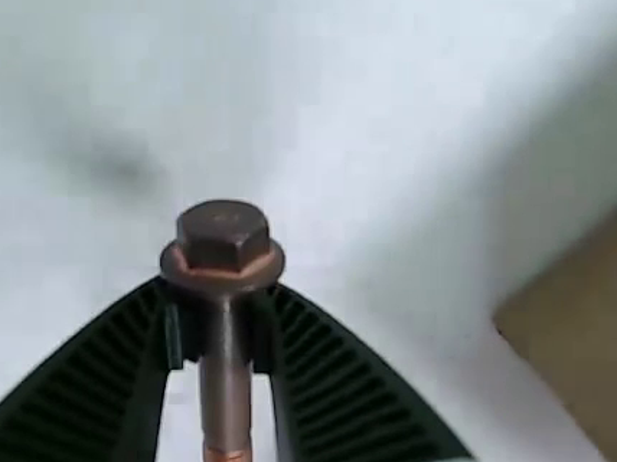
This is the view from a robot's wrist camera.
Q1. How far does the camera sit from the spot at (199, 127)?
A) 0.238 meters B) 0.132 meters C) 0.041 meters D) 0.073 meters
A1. B

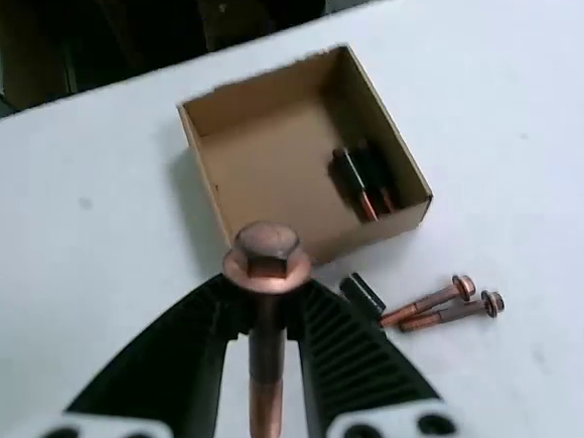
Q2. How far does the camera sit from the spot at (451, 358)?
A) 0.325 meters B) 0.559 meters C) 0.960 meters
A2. A

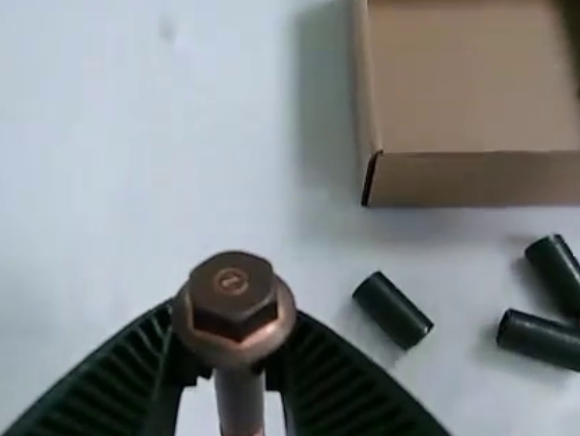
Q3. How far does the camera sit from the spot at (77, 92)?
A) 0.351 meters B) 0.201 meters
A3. A

